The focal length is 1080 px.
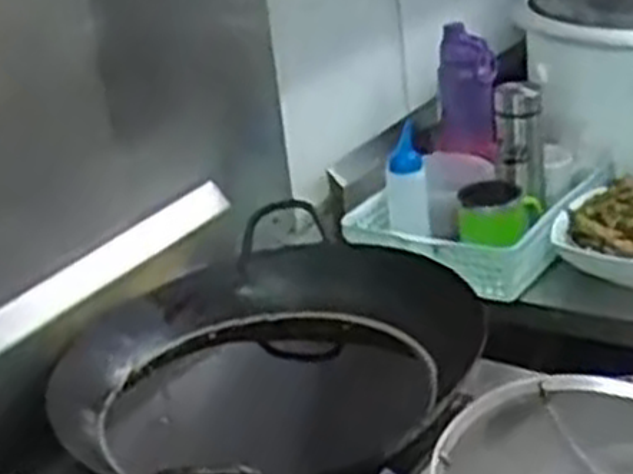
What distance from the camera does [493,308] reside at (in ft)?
4.557

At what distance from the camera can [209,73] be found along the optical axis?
4.174 feet

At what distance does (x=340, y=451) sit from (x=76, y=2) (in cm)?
57.0

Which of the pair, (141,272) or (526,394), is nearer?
(526,394)

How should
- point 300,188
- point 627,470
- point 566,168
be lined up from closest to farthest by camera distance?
point 627,470
point 566,168
point 300,188

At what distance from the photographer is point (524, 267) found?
1371 mm

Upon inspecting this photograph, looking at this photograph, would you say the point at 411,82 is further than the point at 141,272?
Yes

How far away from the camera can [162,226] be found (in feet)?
4.077

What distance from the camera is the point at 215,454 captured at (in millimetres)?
1216

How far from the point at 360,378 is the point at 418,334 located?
0.548ft

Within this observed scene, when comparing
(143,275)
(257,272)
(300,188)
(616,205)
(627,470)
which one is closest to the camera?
(627,470)

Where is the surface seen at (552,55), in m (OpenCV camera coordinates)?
(0.347, -0.268, 1.583)

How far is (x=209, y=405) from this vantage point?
1226mm

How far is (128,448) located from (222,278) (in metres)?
0.231

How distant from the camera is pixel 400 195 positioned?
1423mm

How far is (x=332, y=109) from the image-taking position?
1.723m

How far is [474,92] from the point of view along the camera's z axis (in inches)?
59.46

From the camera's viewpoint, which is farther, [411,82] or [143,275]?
[411,82]

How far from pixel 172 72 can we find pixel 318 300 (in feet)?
1.069

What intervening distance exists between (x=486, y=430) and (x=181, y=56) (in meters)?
0.610

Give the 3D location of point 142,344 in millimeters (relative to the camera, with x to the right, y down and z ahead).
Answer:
(-176, 109, 1099)

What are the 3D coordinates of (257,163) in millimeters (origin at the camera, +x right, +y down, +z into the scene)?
(-73, -90, 1331)

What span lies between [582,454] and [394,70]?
0.915 metres
